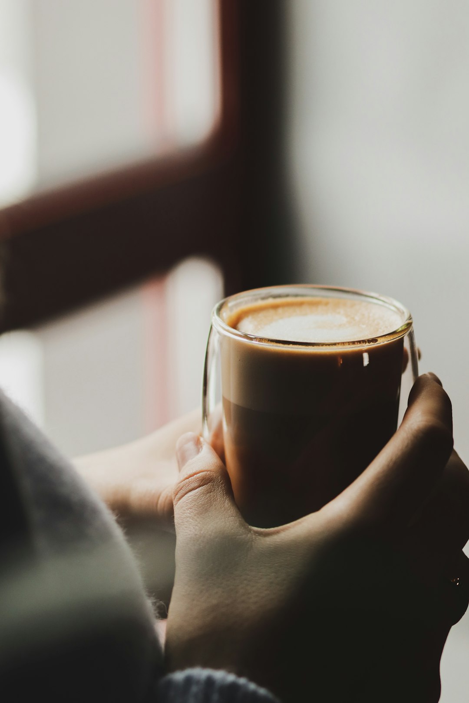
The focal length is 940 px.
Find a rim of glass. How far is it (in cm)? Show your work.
Location: (304, 293)
Endpoints: (212, 313), (411, 317)
Apparent size = sqrt((411 - 212)^2 + (317 - 313)^2) = 199 px
True size ≈ 8.5 cm
Depth = focal length * true size / apparent size = 940 * 8.5 / 199 = 40.2 cm
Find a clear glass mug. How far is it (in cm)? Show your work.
Location: (302, 405)
Endpoints: (234, 495), (388, 297)
Apparent size = sqrt((388 - 234)^2 + (495 - 297)^2) = 251 px
True size ≈ 9.9 cm
Depth = focal length * true size / apparent size = 940 * 9.9 / 251 = 37.1 cm
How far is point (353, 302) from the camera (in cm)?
41.9
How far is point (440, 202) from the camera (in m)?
0.607
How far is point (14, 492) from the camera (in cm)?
29.6
